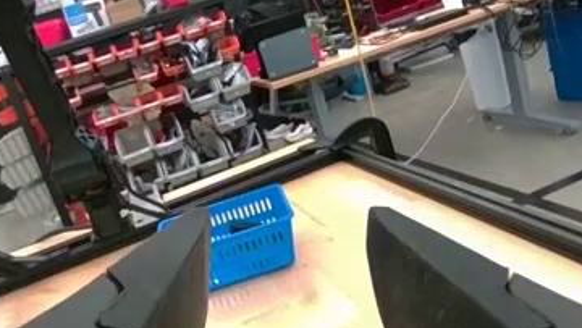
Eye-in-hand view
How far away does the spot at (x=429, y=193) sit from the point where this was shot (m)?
0.61 m
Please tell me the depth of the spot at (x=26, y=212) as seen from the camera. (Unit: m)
2.75 m
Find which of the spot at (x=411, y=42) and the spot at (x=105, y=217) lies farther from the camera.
The spot at (x=411, y=42)
